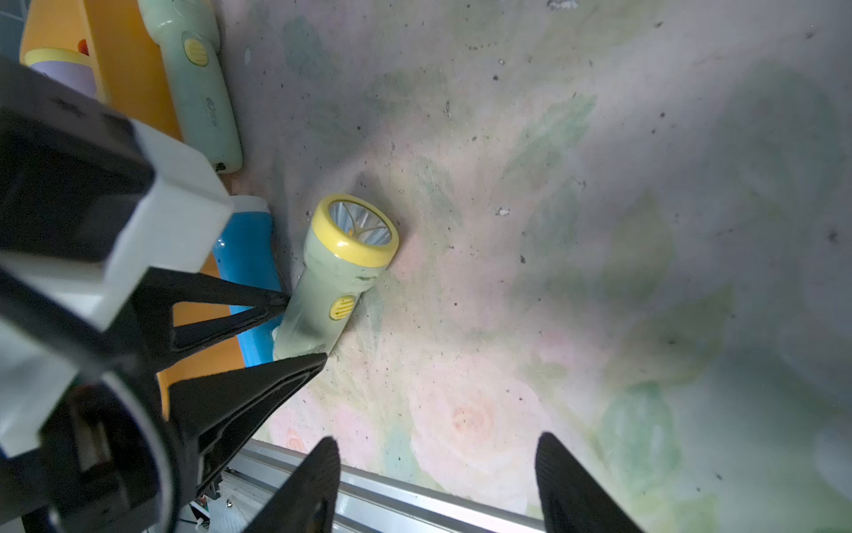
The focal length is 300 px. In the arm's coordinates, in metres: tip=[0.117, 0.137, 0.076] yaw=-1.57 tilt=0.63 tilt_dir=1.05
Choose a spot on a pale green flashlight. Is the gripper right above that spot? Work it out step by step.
Pale green flashlight: pixel (345, 268)
Going straight down, the gripper lands at: (505, 362)
Offset right in the picture: about -0.075 m
Offset up in the picture: about 0.044 m
Picture right, in the arm's axes = (cos(yaw), sin(yaw)) = (cos(-1.57), sin(-1.57)) = (0.001, -1.000)
Picture up, in the arm's axes = (-sin(yaw), cos(yaw)) = (1.000, 0.001)
Move = offset right * picture right + offset up * picture up = -0.075 * (0.001, -1.000) + 0.044 * (1.000, 0.001) = (0.044, 0.075) m
Target = tip + move = (0.117, 0.137) + (0.044, 0.075) = (0.161, 0.212) m
Length of the move = sqrt(0.044^2 + 0.075^2) = 0.087 m
Lined up (within 0.02 m)? 0.087 >= 0.02, so no
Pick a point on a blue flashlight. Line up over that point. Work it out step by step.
Blue flashlight: pixel (250, 259)
Going straight down, the gripper lands at: (505, 362)
Offset right in the picture: about -0.174 m
Offset up in the picture: about 0.041 m
Picture right, in the arm's axes = (cos(yaw), sin(yaw)) = (cos(-1.57), sin(-1.57)) = (0.001, -1.000)
Picture up, in the arm's axes = (-sin(yaw), cos(yaw)) = (1.000, 0.001)
Move = offset right * picture right + offset up * picture up = -0.174 * (0.001, -1.000) + 0.041 * (1.000, 0.001) = (0.041, 0.174) m
Target = tip + move = (0.117, 0.137) + (0.041, 0.174) = (0.158, 0.311) m
Length of the move = sqrt(0.041^2 + 0.174^2) = 0.179 m
Already lined up (within 0.02 m)? 0.179 >= 0.02, so no
